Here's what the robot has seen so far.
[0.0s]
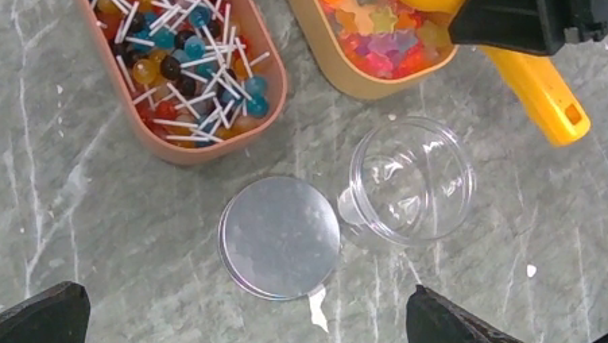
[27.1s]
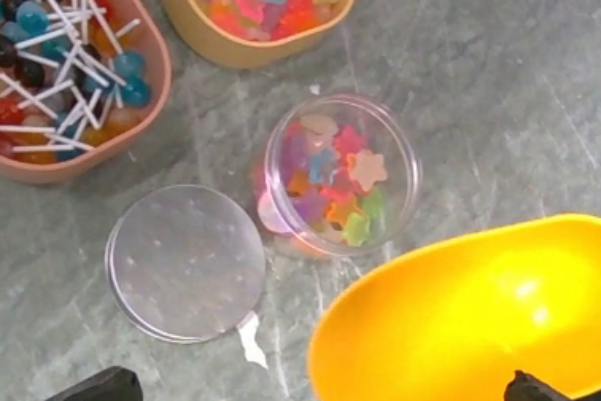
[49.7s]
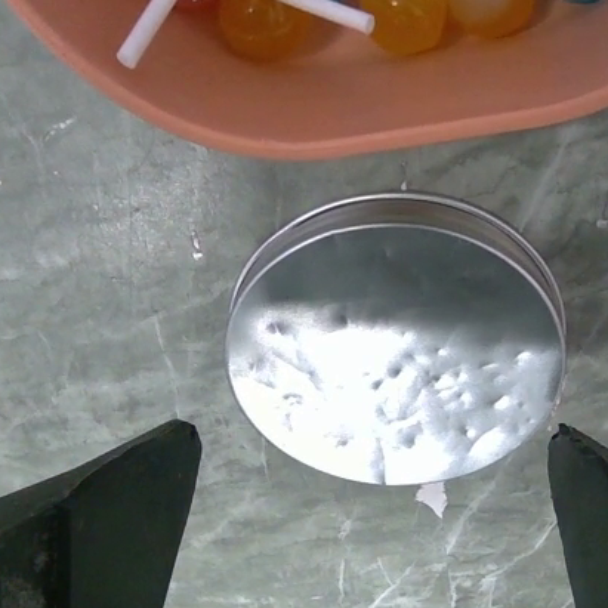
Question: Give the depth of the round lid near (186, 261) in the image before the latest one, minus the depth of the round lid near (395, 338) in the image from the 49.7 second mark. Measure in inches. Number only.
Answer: 8.4

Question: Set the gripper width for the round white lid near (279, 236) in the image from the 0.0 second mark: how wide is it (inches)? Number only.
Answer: 3.3

